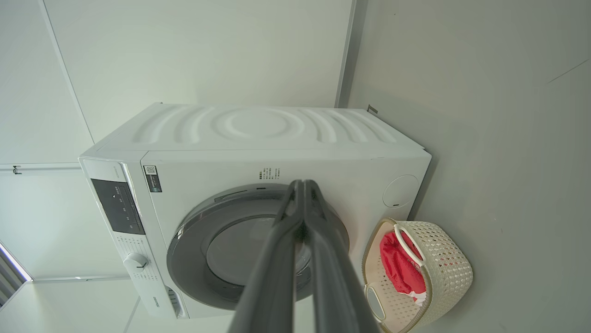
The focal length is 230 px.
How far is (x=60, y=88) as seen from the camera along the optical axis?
815 mm

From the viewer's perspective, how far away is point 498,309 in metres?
0.379

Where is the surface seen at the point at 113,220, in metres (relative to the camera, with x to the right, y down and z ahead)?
(-0.380, 0.078, 0.469)

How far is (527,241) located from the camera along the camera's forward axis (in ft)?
1.107

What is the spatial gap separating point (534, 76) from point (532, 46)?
47 millimetres

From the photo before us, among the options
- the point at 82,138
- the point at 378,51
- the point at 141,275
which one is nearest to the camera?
the point at 141,275

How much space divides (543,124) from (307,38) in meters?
0.725

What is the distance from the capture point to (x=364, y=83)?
86.9cm

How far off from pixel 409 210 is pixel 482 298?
23.0 cm

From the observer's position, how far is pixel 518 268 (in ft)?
1.151

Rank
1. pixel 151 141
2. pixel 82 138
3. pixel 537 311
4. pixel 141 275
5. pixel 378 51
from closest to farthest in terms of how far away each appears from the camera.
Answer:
1. pixel 537 311
2. pixel 151 141
3. pixel 141 275
4. pixel 378 51
5. pixel 82 138

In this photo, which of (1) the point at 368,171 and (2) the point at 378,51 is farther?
(2) the point at 378,51

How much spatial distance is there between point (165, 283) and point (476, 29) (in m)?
0.900

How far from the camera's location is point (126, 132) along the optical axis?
50.3 centimetres

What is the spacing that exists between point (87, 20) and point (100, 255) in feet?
3.860

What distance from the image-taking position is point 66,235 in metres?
1.159

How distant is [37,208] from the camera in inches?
41.61

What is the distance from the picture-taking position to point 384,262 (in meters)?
0.565

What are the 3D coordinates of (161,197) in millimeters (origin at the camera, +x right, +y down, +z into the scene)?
(-265, 27, 453)

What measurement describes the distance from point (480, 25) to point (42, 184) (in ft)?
5.445

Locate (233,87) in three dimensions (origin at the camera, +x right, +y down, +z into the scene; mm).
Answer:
(-227, -366, 857)

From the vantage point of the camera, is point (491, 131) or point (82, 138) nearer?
point (491, 131)
